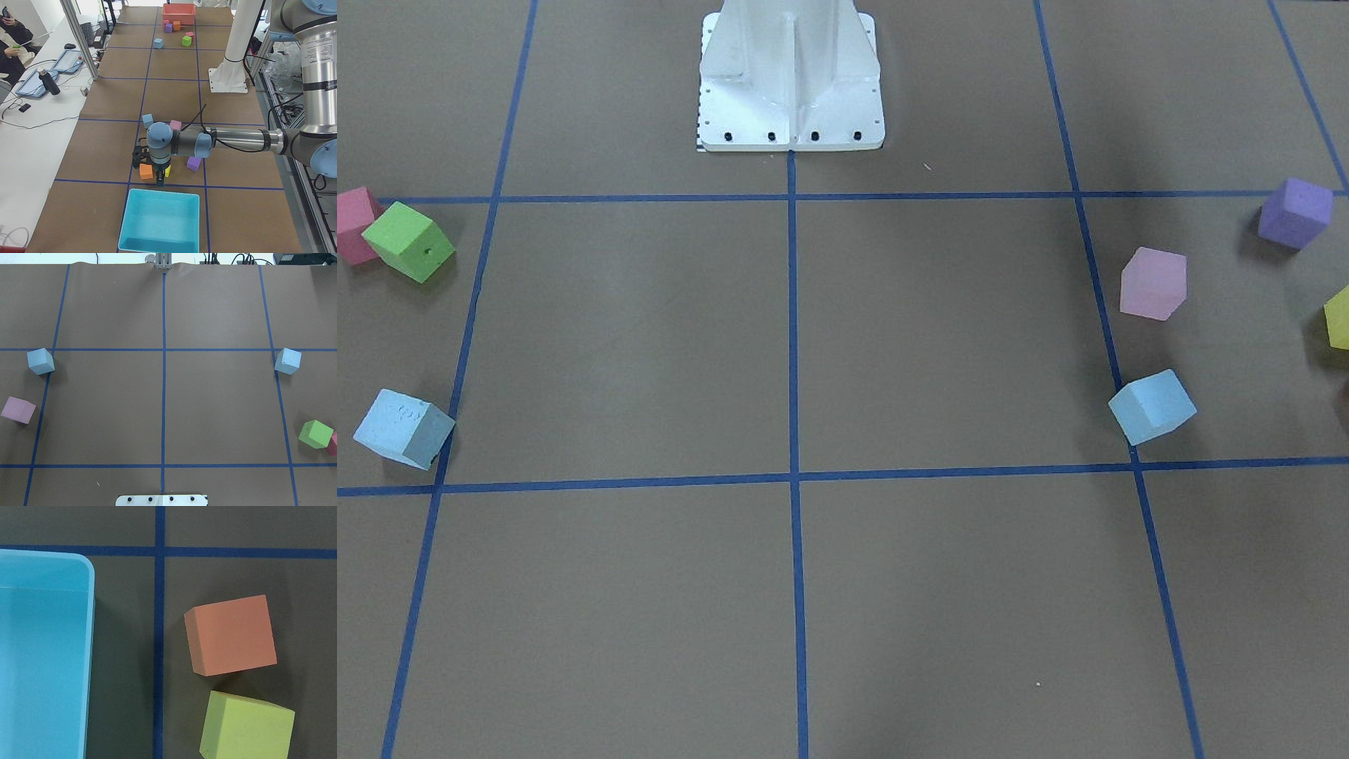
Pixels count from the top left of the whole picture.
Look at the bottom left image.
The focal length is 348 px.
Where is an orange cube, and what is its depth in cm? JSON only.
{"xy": [230, 634], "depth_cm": 30.1}
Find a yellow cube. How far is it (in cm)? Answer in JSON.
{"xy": [247, 738], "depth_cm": 30.0}
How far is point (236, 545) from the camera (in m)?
0.36
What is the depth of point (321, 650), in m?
0.36
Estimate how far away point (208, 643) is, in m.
0.30
